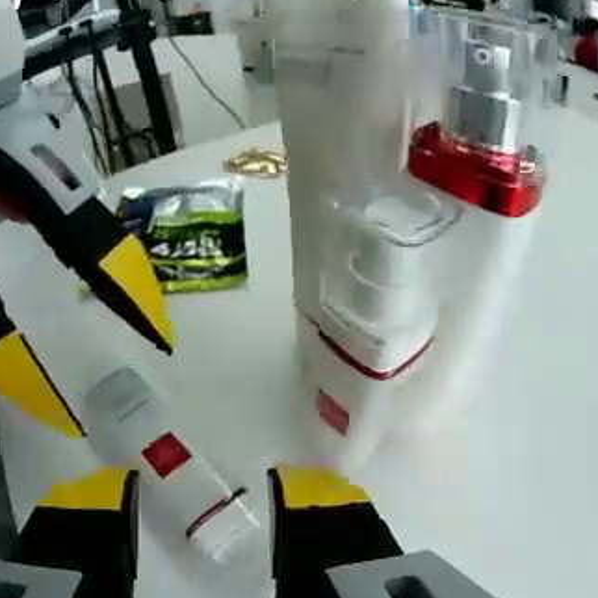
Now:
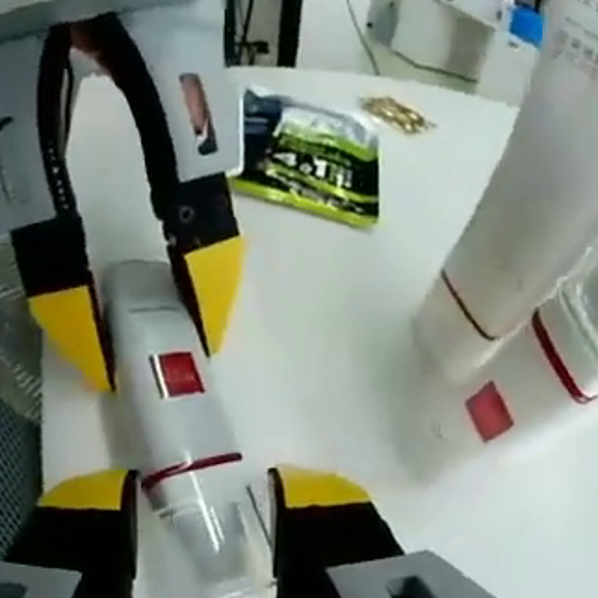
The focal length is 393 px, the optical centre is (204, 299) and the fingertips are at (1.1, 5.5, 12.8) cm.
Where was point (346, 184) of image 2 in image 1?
[217, 252]
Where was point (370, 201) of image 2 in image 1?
[240, 259]
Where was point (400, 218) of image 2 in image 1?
[271, 263]
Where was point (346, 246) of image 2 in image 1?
[229, 307]
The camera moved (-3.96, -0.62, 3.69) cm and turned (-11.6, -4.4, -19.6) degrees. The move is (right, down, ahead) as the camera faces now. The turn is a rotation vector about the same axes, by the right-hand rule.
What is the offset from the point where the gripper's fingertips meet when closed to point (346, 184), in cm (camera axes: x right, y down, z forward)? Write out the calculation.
Same point in image 1: (217, 252)
Lens distortion: too large to triangulate
Estimated depth: about 22.9 cm
Right of the camera: about 9.0 cm
Down from the camera: about -7.2 cm
Offset = (right, down, depth) - fingertips = (9.0, -7.2, 22.9) - (1.1, 5.5, 12.8) = (7.9, -12.7, 10.1) cm
Between the fingers? no
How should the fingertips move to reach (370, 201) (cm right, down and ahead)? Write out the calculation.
Same point in image 1: (240, 259)
Lens distortion: too large to triangulate
Estimated depth: about 21.9 cm
Right of the camera: about 10.1 cm
Down from the camera: about -6.0 cm
Offset = (right, down, depth) - fingertips = (10.1, -6.0, 21.9) - (1.1, 5.5, 12.8) = (9.0, -11.5, 9.1) cm
Between the fingers? no
